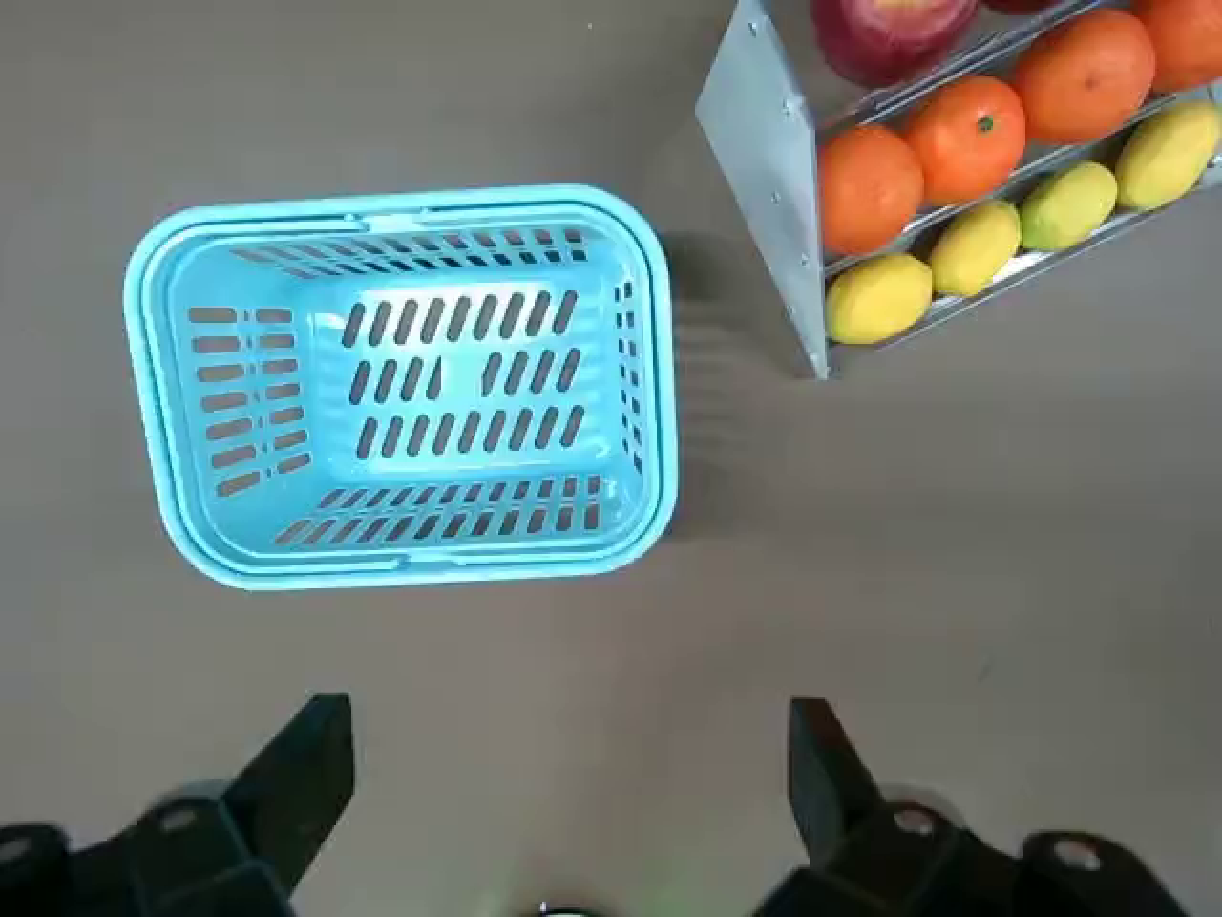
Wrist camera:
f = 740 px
Quick check: width of the basket? Report lengths in centimetres. Leave out the unit.
23.0
what depth is the basket at
Report lengths in centimetres. Leave out the unit.
46.5
What's the real length of the basket, longest dimension? Report lengths in centimetres. Leave out the unit.
32.3
